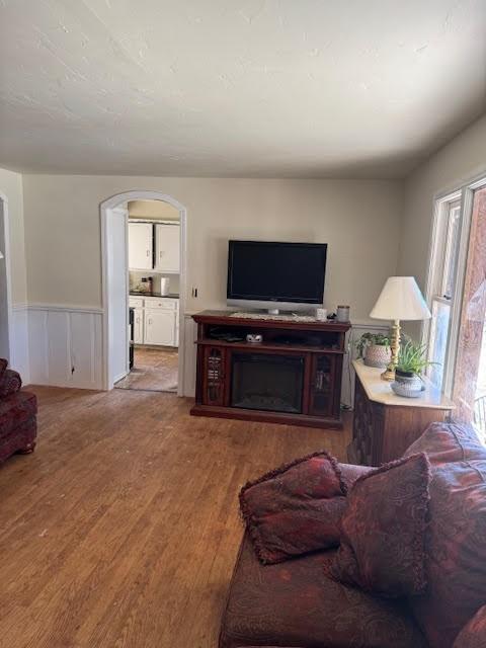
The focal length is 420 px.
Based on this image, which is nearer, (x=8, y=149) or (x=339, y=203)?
(x=8, y=149)

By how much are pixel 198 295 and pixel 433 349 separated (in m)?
2.51

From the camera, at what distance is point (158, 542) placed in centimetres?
233

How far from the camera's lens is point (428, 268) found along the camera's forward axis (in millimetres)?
3113

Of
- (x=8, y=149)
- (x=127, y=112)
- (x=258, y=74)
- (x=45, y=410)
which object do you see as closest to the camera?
(x=258, y=74)

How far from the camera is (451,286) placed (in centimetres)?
277

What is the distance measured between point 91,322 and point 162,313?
6.58 ft

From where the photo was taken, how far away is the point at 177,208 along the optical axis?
14.9ft

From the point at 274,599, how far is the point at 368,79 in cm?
211

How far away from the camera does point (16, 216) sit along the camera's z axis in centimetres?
465

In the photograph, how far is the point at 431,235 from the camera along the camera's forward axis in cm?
307

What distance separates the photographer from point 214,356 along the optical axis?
4.24 metres

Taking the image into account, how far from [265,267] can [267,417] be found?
4.95 ft

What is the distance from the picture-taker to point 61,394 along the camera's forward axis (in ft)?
15.5

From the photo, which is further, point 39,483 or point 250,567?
point 39,483

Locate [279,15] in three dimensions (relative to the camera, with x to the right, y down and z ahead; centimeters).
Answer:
(12, -103, 141)

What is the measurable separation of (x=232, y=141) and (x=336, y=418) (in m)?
2.67

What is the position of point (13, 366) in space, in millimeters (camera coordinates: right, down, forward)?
(-2548, 467, 4664)

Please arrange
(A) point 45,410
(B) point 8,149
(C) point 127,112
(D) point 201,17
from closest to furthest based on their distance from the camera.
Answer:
(D) point 201,17
(C) point 127,112
(B) point 8,149
(A) point 45,410

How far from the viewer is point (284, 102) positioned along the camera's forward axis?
2203 mm

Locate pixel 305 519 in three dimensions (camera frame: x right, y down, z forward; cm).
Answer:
(24, 74, 160)

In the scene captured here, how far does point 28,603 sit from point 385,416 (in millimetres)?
1959

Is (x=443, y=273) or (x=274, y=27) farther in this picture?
(x=443, y=273)
